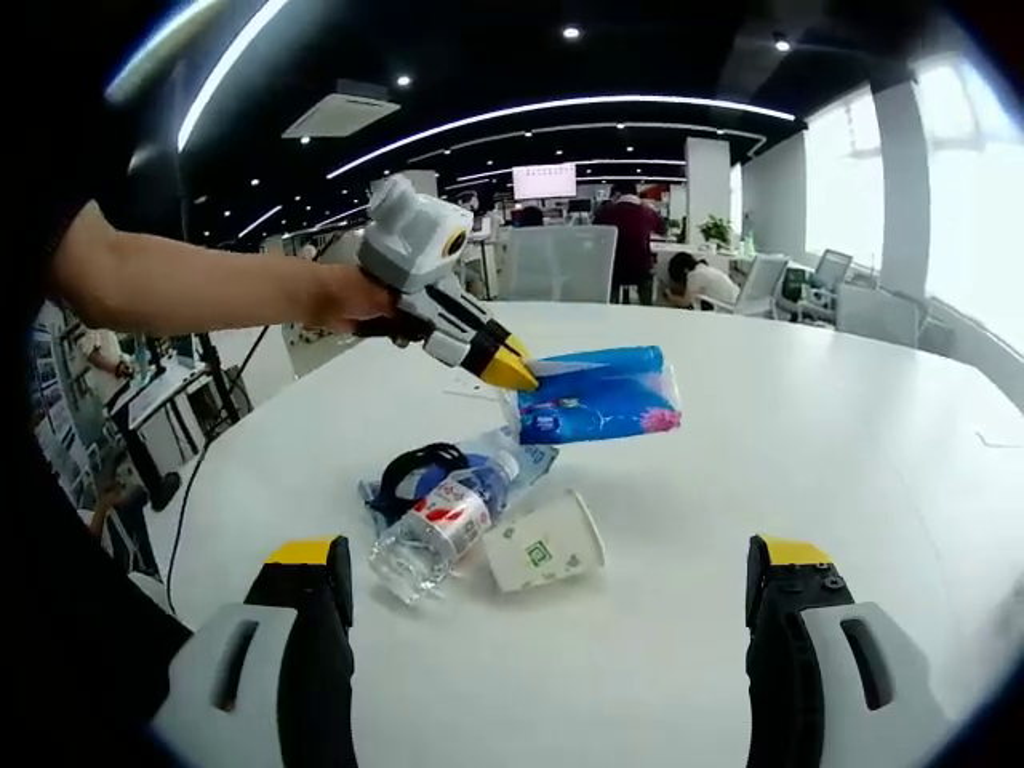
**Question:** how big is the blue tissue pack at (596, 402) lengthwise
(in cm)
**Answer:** 14.0

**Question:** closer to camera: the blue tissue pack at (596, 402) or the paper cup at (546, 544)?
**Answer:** paper cup

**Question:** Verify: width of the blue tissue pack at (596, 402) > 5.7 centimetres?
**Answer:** yep

